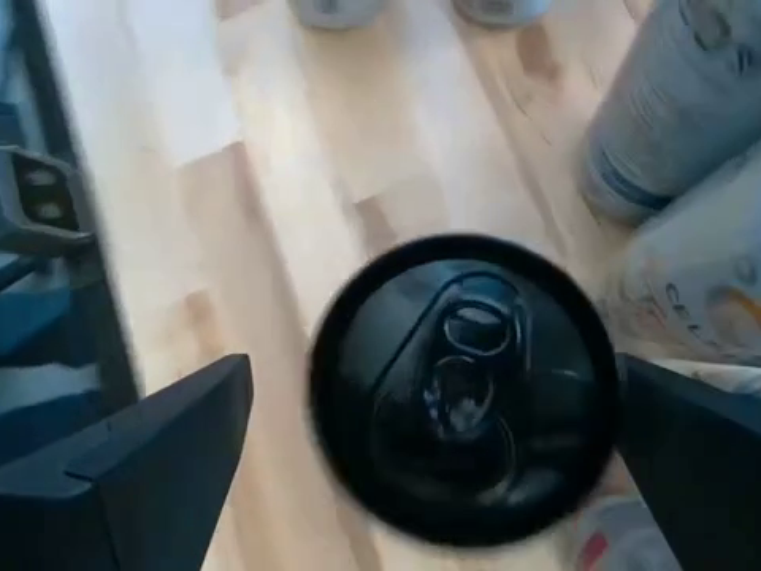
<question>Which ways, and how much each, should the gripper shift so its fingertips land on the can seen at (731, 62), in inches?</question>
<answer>2.7 inches to the right; 2.5 inches up; 1.3 inches forward</answer>
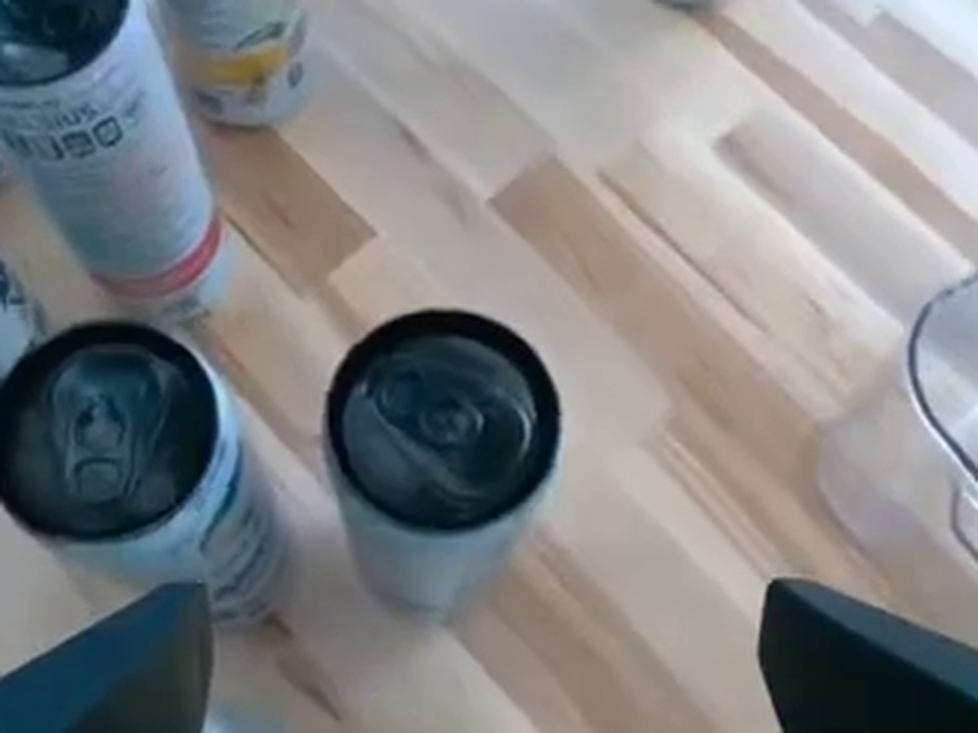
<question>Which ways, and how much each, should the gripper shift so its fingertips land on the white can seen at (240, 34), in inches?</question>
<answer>2.9 inches to the left; 3.0 inches up; 12.2 inches forward</answer>
